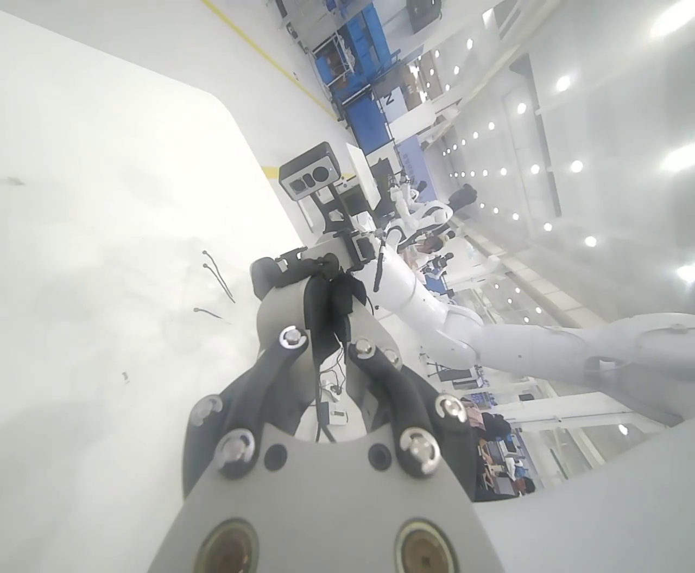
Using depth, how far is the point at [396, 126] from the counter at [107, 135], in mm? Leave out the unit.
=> 6725
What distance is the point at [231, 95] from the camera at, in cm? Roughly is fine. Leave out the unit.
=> 190
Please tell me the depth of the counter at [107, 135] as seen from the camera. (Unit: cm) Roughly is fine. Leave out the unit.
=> 32
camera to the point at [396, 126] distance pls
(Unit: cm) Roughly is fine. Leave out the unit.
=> 575
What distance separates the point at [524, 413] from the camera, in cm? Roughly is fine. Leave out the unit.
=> 424
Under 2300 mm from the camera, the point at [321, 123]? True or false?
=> False
